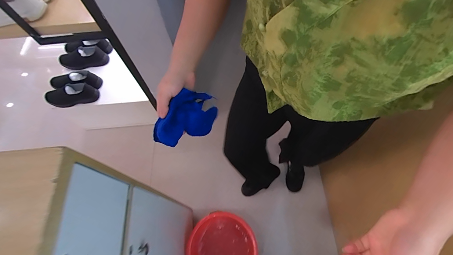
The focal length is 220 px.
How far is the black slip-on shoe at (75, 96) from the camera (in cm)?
127.2
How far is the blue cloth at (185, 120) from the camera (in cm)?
46.1
